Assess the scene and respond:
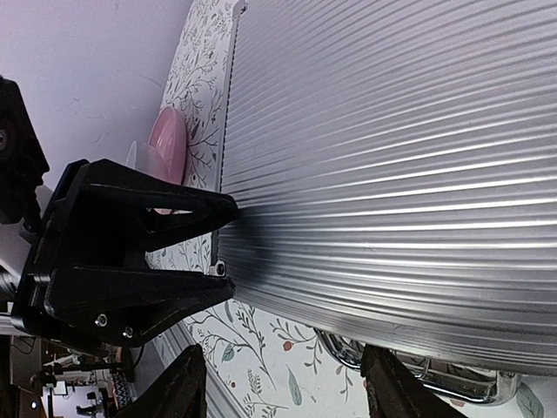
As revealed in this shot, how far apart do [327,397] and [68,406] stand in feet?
13.987

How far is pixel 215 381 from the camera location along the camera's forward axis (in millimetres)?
283

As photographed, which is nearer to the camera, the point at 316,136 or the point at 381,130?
the point at 381,130

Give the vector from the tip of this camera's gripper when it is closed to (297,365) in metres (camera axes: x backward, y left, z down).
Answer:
(-0.096, -0.011, 0.059)

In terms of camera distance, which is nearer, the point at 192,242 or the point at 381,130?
the point at 381,130

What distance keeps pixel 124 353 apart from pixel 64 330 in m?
0.775

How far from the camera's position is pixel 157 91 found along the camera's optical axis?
0.653 meters

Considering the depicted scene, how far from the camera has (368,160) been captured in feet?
0.291

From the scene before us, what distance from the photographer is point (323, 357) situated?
172 mm

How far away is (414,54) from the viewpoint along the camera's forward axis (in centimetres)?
7.6

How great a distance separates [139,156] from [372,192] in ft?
1.257

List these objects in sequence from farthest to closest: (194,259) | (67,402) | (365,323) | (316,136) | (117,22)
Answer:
(67,402) > (117,22) > (194,259) > (316,136) > (365,323)

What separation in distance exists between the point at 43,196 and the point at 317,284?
152 millimetres

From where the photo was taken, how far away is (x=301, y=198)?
112mm

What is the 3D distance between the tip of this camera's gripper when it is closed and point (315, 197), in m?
0.058

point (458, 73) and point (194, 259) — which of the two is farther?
point (194, 259)

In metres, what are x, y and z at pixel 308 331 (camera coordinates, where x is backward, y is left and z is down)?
(-0.186, -0.019, 0.083)

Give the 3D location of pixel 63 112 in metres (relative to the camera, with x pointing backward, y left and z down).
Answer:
(-0.529, 0.493, -0.215)

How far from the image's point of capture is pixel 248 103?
0.152 m

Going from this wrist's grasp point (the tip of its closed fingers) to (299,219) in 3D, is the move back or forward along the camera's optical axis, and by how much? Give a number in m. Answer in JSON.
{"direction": "forward", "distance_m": 0.018}

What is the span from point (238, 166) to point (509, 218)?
0.413 ft

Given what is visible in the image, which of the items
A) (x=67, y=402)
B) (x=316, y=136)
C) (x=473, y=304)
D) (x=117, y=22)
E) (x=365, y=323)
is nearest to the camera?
(x=473, y=304)

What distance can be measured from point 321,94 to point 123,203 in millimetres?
107

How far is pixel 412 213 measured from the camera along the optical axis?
75 millimetres

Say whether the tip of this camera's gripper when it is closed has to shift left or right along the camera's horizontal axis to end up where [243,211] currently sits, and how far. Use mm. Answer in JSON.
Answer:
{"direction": "left", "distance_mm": 19}

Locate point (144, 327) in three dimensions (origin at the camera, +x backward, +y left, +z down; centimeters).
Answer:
(-13.0, 6.8, 6.1)

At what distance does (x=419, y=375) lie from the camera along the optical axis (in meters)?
0.115
